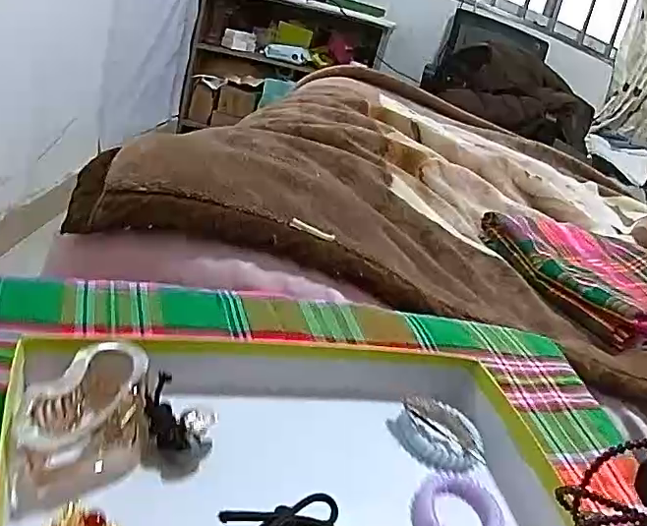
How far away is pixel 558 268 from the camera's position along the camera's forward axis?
2.494 feet

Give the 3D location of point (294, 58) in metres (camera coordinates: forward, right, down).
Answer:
(2.265, -0.090, -0.803)

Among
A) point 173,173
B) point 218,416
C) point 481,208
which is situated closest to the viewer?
point 218,416

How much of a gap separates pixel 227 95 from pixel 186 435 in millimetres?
2203

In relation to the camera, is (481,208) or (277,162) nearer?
(277,162)

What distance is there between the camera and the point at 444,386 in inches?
14.79

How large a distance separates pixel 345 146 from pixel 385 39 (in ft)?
5.51

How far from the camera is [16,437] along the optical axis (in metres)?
0.21

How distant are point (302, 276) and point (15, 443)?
310 mm

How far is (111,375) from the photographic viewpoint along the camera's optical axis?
0.899 feet

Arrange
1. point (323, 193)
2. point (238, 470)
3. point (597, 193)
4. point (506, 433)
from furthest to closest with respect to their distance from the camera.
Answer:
1. point (597, 193)
2. point (323, 193)
3. point (506, 433)
4. point (238, 470)

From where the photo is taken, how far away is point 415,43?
8.313 feet

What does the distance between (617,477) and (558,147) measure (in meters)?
2.11

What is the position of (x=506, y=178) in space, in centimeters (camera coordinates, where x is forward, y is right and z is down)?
(115.5, 36.0, -17.9)

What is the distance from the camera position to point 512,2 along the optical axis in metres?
2.47

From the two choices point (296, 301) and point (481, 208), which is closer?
point (296, 301)

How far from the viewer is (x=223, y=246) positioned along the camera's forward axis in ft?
1.67

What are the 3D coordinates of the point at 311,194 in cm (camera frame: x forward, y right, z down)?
(59.9, -1.1, -6.9)

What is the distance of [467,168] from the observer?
1111 millimetres

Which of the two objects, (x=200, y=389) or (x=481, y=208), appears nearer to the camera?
(x=200, y=389)

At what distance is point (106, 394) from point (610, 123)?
8.758 ft

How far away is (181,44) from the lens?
2.15 meters

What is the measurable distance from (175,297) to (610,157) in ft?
8.04
